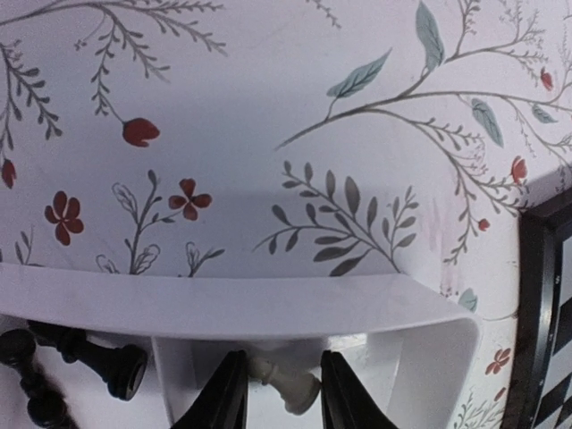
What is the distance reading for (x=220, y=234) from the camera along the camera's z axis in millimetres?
91

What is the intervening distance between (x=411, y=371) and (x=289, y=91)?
106mm

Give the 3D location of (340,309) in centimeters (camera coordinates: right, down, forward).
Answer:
(1.4, 2.5, 7.3)

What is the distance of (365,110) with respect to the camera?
0.09 m

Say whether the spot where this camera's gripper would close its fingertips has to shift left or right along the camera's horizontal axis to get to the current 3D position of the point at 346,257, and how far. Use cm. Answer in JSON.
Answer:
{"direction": "right", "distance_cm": 2.0}

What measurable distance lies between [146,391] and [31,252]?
0.217ft

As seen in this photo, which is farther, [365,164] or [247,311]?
[365,164]

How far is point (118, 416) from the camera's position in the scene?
9.2cm

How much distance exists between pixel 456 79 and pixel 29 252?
16.8 cm

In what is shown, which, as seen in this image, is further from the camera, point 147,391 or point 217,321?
point 147,391

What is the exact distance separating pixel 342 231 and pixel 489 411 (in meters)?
0.15

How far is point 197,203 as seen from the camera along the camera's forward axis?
89 mm

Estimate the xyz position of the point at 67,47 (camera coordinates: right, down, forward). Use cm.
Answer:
(-7.4, -5.6, 7.7)

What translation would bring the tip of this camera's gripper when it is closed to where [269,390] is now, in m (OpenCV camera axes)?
(-0.005, 0.013, 0.003)

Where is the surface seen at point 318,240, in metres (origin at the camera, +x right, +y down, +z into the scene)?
(0.011, 0.010, 0.094)

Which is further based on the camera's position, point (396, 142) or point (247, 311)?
point (396, 142)

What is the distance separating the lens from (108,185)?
8.5 cm

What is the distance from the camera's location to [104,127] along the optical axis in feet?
0.27

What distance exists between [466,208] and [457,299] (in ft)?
0.12

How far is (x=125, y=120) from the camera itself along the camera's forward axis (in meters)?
0.08

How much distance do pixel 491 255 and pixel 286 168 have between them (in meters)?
0.09

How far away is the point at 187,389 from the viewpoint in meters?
0.09

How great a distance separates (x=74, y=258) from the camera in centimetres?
8.6

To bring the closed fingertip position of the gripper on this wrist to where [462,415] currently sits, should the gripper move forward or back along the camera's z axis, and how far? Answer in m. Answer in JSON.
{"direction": "forward", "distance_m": 0.022}

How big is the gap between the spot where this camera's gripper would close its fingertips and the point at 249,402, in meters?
0.02
